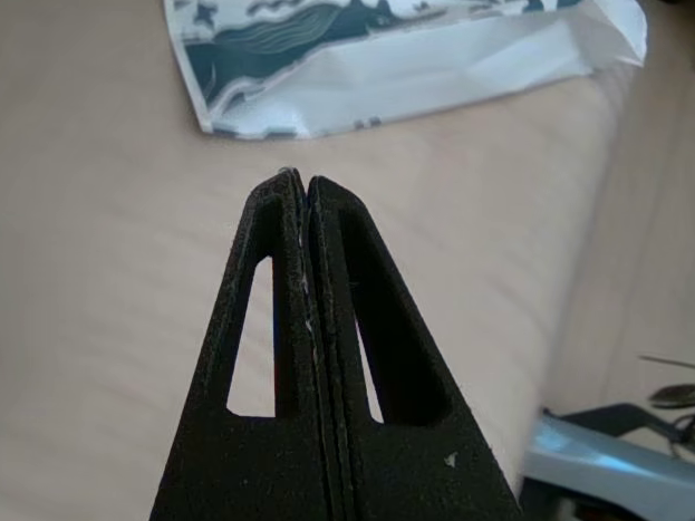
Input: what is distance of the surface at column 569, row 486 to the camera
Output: 33.0 in.
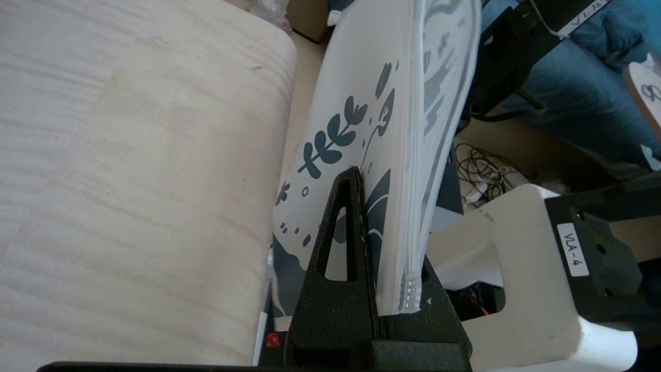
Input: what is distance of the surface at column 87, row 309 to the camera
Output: 6.3 in.
